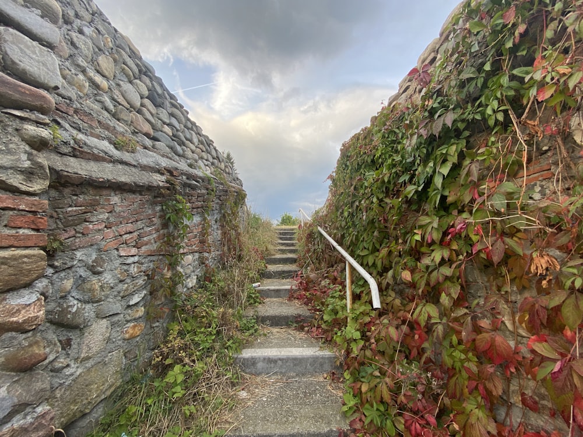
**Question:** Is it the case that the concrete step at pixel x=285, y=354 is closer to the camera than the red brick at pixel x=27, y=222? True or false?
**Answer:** False

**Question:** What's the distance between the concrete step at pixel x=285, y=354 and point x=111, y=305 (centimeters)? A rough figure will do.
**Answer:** ~131 centimeters

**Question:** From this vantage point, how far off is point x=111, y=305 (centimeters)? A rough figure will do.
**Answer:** Estimated at 179 centimeters.

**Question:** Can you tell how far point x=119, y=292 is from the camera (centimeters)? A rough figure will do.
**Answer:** Point x=119, y=292 sits about 183 centimeters away.

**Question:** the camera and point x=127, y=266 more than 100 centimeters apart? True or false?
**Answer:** True

